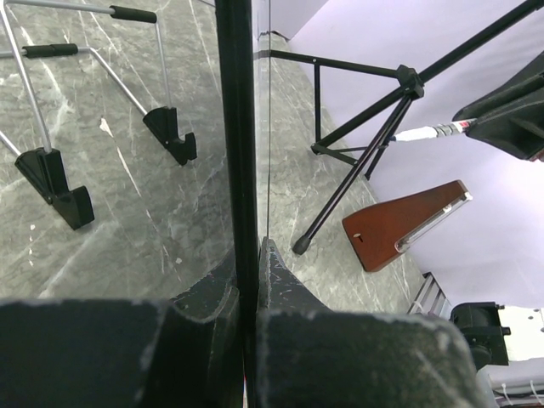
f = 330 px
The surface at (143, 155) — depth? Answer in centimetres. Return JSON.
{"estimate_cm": 36.7}
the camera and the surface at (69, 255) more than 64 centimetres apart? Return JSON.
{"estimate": false}
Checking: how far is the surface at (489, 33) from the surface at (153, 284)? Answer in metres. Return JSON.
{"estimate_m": 0.551}
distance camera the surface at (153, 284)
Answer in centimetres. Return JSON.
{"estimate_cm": 30.7}
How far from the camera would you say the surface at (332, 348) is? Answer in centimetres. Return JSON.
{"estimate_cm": 3.2}
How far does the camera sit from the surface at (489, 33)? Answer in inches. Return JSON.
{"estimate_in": 18.4}
